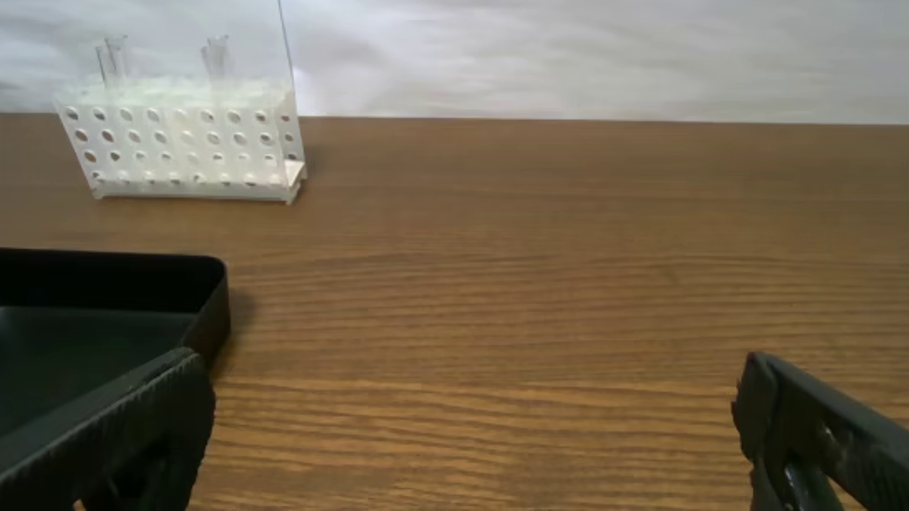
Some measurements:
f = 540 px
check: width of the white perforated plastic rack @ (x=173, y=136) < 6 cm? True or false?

False

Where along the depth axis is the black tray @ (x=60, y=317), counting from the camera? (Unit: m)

About 0.343 m

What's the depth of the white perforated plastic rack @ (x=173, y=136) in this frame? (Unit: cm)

About 44.1 cm

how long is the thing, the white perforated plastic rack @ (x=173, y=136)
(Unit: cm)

About 18.9 cm

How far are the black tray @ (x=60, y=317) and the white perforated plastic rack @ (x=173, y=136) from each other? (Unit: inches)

About 6.5 in

